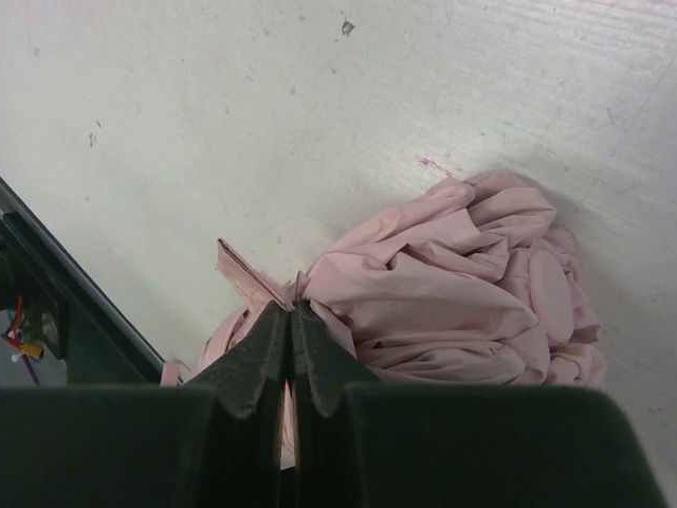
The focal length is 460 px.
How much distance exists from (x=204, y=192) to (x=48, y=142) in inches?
7.08

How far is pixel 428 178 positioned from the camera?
0.153m

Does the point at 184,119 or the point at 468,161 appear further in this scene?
the point at 184,119

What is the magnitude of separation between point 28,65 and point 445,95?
312 millimetres

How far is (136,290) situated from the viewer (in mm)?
291

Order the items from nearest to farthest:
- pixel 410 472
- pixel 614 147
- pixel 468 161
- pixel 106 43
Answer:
pixel 410 472
pixel 614 147
pixel 468 161
pixel 106 43

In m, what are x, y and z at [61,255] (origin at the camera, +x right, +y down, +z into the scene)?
(-0.230, 0.001, 0.361)

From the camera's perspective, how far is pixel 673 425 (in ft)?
0.425

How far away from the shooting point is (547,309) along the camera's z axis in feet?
0.409

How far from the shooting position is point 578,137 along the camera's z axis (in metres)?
0.125

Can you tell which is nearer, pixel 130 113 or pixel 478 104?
pixel 478 104

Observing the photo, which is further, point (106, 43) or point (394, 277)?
point (106, 43)

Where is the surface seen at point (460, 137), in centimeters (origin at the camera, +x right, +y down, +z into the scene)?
(3.7, -3.6, 14.3)

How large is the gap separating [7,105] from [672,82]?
422 millimetres

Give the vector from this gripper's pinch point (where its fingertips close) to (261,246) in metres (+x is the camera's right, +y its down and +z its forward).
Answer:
(-0.019, -0.022, 0.060)

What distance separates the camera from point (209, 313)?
0.247 metres

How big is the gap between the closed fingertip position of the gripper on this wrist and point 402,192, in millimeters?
55

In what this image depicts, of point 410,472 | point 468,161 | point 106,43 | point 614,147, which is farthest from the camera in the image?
point 106,43

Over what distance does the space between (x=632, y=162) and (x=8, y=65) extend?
400 millimetres

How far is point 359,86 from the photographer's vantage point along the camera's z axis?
0.521 ft

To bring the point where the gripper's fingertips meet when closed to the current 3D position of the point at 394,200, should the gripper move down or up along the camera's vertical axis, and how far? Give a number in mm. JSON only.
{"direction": "up", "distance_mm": 37}

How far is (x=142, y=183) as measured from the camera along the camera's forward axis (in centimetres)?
25.5

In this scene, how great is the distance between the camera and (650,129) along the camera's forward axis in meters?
0.116

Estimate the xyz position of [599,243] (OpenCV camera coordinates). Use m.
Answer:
(0.069, -0.003, 0.129)

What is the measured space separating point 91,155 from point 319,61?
0.629 feet

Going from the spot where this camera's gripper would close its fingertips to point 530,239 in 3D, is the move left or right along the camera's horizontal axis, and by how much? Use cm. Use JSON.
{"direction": "right", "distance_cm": 6.8}

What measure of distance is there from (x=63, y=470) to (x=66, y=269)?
0.397 metres
